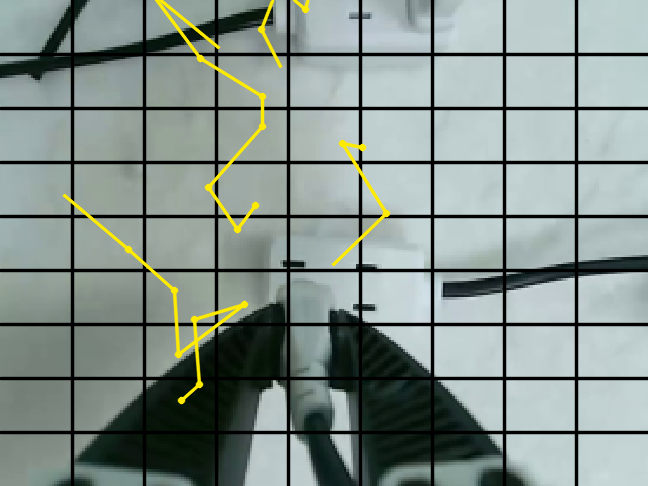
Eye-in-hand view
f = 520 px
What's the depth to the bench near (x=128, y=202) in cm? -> 16.8 centimetres
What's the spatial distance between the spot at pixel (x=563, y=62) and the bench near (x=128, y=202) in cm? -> 15.2 centimetres
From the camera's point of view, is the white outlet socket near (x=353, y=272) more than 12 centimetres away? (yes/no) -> yes
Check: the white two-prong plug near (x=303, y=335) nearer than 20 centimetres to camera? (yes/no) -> yes
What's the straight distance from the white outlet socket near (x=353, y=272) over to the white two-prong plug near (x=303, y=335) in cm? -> 4.5 centimetres
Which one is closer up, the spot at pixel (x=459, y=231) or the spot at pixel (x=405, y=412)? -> the spot at pixel (x=405, y=412)
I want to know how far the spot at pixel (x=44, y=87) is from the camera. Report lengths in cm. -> 16.7 centimetres
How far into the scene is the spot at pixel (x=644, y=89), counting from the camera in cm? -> 17.9 centimetres
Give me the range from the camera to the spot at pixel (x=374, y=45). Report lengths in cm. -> 16.6 centimetres
